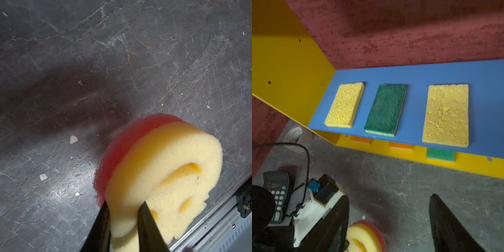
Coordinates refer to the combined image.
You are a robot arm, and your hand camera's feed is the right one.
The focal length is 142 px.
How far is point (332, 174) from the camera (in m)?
0.464
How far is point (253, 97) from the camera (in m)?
0.591
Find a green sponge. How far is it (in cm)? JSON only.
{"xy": [385, 109], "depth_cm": 31.0}
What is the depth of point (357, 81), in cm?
41.2
